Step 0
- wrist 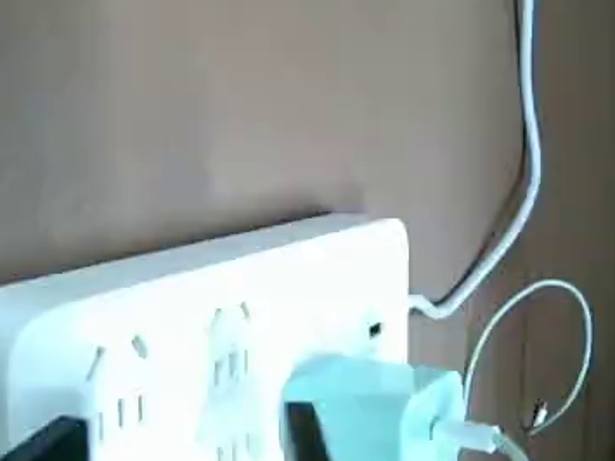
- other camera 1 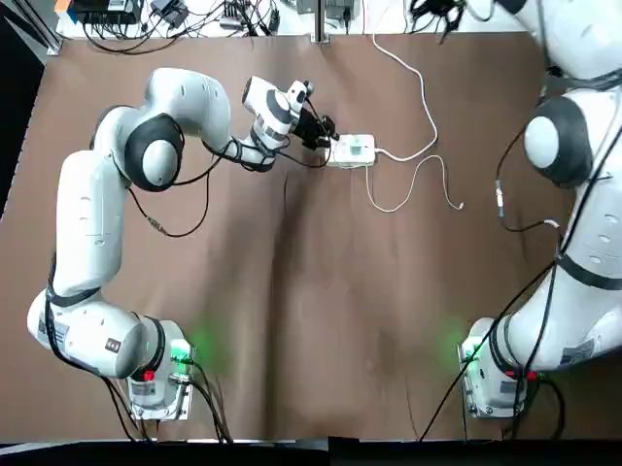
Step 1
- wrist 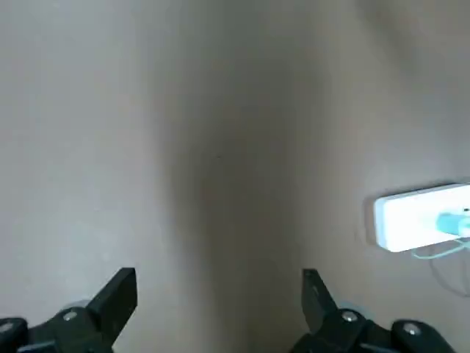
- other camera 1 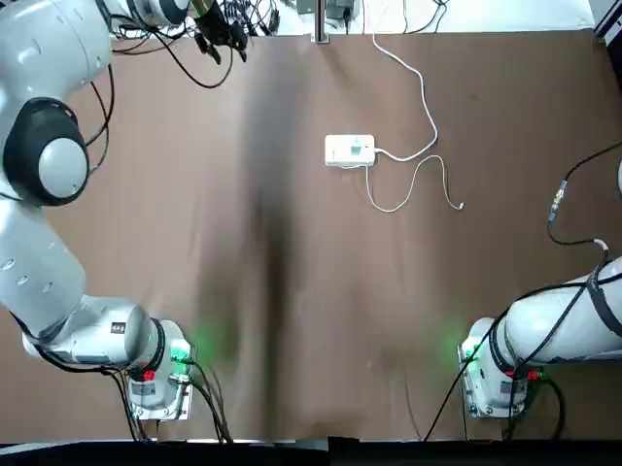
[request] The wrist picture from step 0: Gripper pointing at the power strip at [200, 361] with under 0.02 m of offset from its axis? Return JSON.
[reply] {"answer": true}
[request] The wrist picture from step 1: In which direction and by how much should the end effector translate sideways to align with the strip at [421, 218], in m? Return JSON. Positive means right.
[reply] {"right_m": 0.307}
